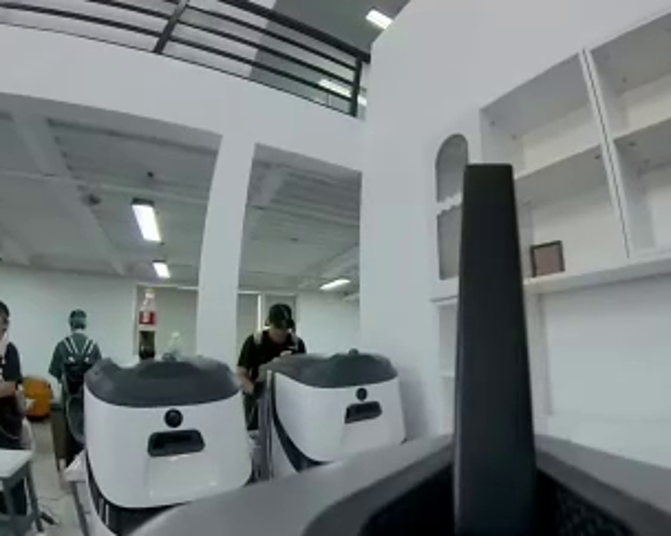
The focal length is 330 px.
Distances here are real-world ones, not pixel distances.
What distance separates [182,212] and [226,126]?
1794mm

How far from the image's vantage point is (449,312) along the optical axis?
1.110 meters

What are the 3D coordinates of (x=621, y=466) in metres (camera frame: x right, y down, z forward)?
(0.066, 0.052, 0.054)

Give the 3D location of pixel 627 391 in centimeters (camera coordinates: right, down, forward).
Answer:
(77.7, 36.4, 64.1)

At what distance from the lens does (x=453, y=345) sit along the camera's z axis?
108.5 centimetres

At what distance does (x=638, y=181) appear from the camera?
60.2 cm

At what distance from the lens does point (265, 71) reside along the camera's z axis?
253.0cm

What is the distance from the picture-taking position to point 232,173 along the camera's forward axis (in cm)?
212.8

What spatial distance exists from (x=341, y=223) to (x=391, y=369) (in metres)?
2.869

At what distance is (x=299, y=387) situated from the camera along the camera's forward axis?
1348mm

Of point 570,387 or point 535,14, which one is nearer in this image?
point 570,387

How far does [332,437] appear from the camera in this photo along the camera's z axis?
4.128 feet

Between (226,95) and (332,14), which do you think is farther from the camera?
(332,14)

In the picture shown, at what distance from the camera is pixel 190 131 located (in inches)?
82.47

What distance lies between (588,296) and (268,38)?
2988mm

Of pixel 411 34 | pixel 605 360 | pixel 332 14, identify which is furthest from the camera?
pixel 332 14

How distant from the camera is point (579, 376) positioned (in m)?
0.795

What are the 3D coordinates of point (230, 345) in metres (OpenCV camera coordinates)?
(-0.594, 0.418, 1.954)

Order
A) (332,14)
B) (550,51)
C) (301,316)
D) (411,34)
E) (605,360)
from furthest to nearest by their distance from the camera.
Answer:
(301,316), (332,14), (411,34), (550,51), (605,360)

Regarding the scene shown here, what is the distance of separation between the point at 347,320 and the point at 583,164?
5980 millimetres

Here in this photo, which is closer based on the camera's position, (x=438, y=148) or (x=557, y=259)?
(x=557, y=259)

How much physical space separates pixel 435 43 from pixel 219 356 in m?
2.206

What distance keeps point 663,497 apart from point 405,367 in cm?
177.1
